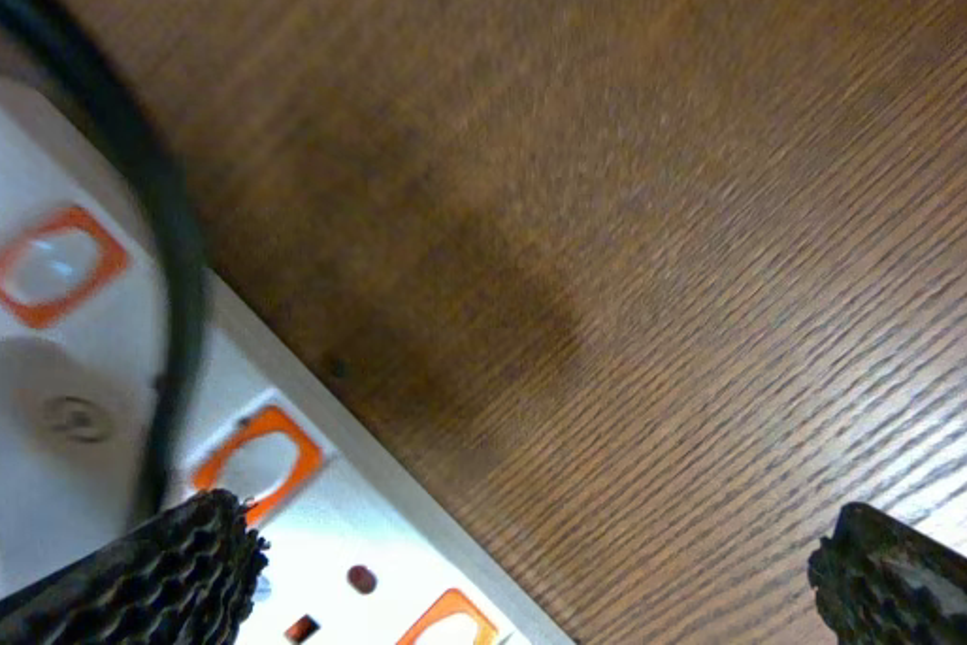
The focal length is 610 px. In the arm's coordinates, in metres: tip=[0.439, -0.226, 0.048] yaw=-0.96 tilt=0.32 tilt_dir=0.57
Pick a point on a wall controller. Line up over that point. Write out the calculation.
Wall controller: at (379, 576)
Going straight down, the gripper lands at: (540, 424)
Error right in the picture ≈ -0.033 m
Error up in the picture ≈ -0.024 m
Picture right, in the arm's axes = (cos(yaw), sin(yaw)) = (cos(-0.96), sin(-0.96)) = (0.574, -0.819)
Picture up, in the arm's axes = (-sin(yaw), cos(yaw)) = (0.819, 0.574)
Move = error right · picture right + error up · picture up = -0.033 · (0.574, -0.819) + (-0.024) · (0.819, 0.574) = (-0.039, 0.013) m
Goal = tip + move = (0.439, -0.226) + (-0.039, 0.013) = (0.400, -0.213) m
Distance to move = √((-0.039)² + 0.013²) = 0.041 m
Lined up before the move (within 0.02 m)? 0.041 ≥ 0.02, so no
